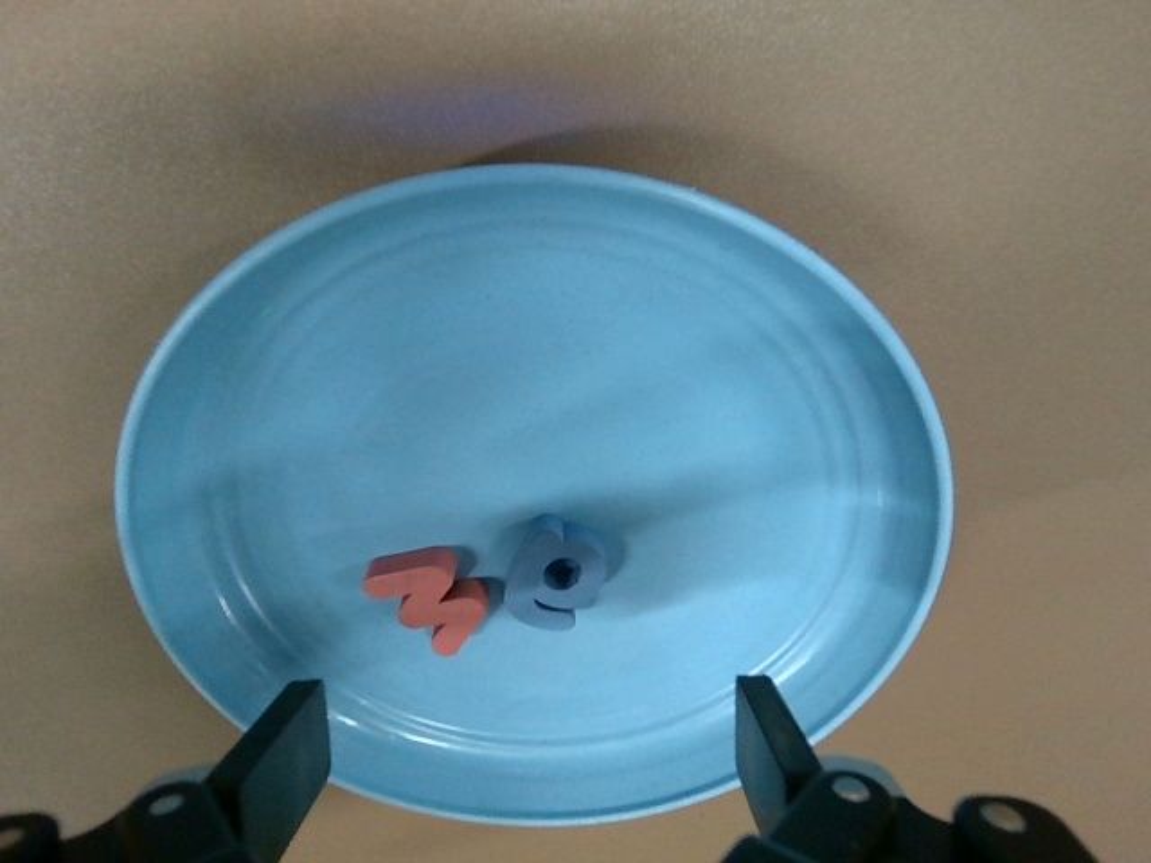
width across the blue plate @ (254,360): 7.4 in.
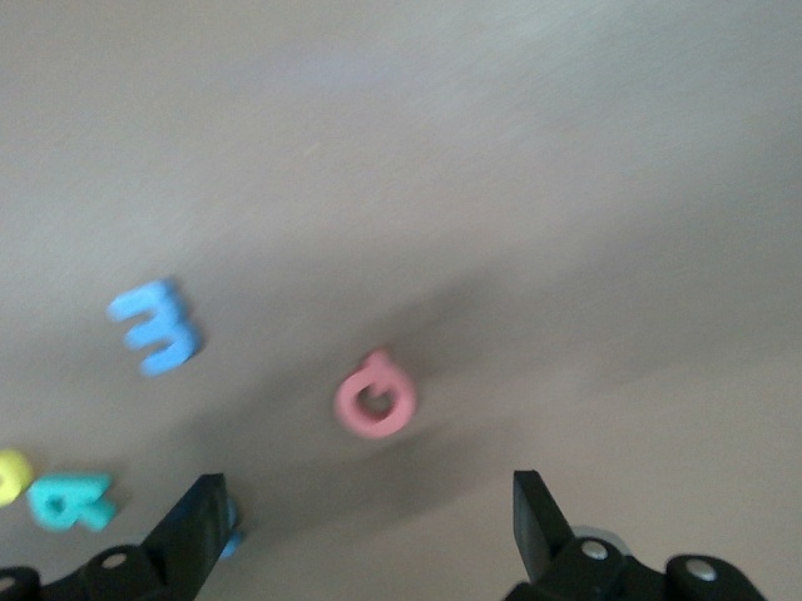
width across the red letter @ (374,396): 1.3 in.
